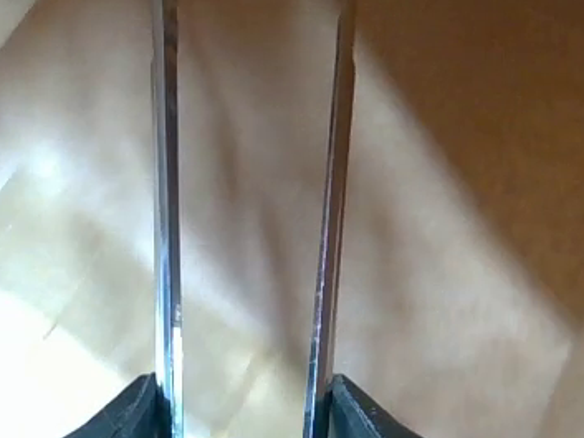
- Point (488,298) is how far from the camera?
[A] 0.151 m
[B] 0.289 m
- [B] 0.289 m
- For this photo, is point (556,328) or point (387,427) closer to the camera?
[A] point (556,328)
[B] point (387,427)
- [B] point (387,427)
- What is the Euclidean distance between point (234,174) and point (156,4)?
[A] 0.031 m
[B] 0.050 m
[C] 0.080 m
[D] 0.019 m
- [C] 0.080 m
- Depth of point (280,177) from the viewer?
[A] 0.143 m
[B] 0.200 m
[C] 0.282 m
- [C] 0.282 m
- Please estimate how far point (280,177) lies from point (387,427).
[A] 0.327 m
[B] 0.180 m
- [B] 0.180 m
